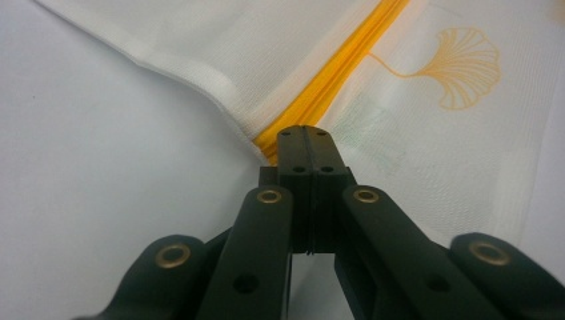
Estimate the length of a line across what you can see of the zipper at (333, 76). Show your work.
True span ≈ 1.3 cm
Edge pixels: (322, 66), (343, 85)
Span in pixels = √((343 - 322)² + (85 - 66)²) = 28 px
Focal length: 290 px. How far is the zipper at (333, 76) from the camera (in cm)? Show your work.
Distance = focal length · true span / span in pixels = 290 · 1.3 / 28 = 13.5 cm
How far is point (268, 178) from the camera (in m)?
0.081
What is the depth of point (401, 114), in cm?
12.8
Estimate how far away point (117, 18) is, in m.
0.142
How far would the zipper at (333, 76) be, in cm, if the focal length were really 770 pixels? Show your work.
Distance = focal length · true span / span in pixels = 770 · 1.3 / 28 = 35.8 cm
